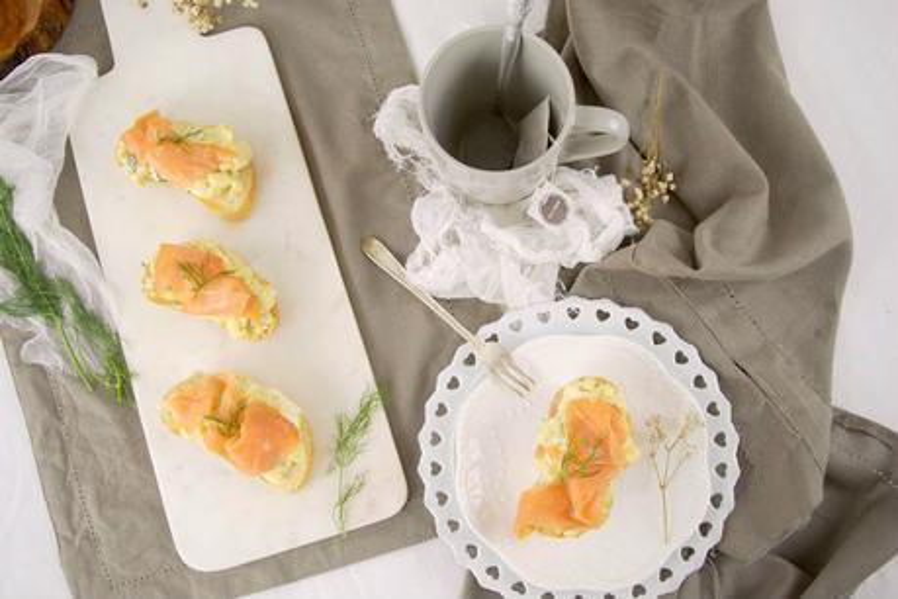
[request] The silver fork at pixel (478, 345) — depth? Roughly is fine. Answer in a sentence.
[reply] The camera is 81cm from the silver fork at pixel (478, 345).
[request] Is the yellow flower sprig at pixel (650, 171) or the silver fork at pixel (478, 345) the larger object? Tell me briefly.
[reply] the silver fork
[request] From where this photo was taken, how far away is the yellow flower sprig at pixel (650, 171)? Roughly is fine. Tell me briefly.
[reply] About 83cm from the camera.
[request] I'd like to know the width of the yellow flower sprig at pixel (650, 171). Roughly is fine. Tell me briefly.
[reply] About 3cm.
